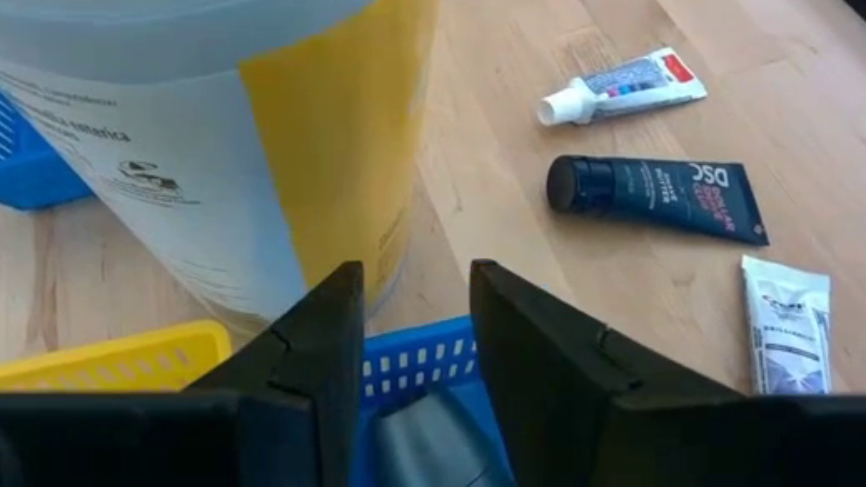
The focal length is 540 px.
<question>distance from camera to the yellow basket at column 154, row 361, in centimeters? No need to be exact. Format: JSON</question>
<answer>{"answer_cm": 19}</answer>
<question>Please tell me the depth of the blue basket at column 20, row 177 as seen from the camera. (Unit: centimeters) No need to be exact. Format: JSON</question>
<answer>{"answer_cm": 23}</answer>
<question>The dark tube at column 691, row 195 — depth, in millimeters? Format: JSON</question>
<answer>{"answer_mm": 257}</answer>
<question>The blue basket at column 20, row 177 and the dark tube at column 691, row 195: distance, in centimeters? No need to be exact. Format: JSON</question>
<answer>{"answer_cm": 31}</answer>
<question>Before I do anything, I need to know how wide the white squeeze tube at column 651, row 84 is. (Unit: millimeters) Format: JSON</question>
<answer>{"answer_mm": 25}</answer>
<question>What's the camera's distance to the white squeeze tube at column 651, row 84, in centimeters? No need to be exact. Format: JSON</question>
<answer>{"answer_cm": 29}</answer>
